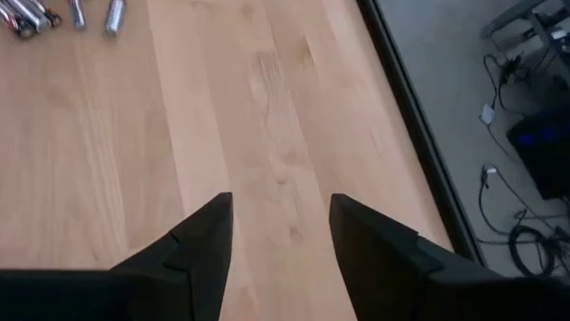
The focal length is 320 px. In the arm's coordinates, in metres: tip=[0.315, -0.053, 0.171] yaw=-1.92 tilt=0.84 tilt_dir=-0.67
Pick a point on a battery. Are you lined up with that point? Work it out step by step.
Battery: at (10, 17)
Spot straight below the gripper: (191, 256)
Offset right in the picture ≈ -0.170 m
Offset up in the picture ≈ 0.181 m
Picture right, in the arm's axes = (cos(yaw), sin(yaw)) = (cos(-1.92), sin(-1.92)) = (-0.342, -0.940)
Picture up, in the arm's axes = (-sin(yaw), cos(yaw)) = (0.940, -0.342)
Move = offset right × picture right + offset up × picture up = -0.170 × (-0.342, -0.940) + 0.181 × (0.940, -0.342) = (0.228, 0.098) m
New position = tip + move = (0.315, -0.053) + (0.228, 0.098) = (0.543, 0.045) m
Distance to move = √(0.228² + 0.098²) = 0.248 m
Lined up (within 0.02 m)? 0.248 ≥ 0.02, so no
